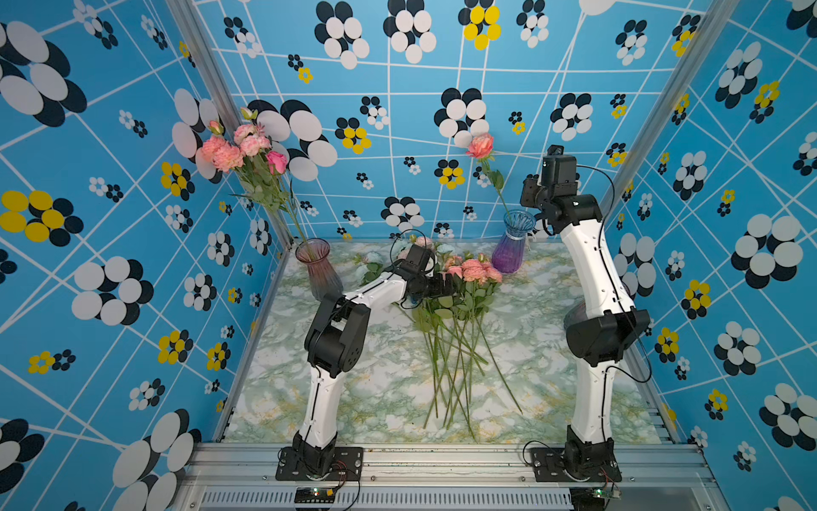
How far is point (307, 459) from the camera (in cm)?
65.1
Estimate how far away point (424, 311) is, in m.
1.00
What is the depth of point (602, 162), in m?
1.00
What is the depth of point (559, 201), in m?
0.61
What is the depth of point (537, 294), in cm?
107.4
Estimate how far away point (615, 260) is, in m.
1.11
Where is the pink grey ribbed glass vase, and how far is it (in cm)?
(327, 287), 99.2 cm
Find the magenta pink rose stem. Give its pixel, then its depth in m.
(276, 161), 0.798 m
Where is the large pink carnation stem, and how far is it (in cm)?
(221, 155), 74.5 cm
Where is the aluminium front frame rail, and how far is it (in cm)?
(235, 477), 74.6 cm
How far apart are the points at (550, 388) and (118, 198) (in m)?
1.07
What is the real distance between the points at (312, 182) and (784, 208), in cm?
116.7
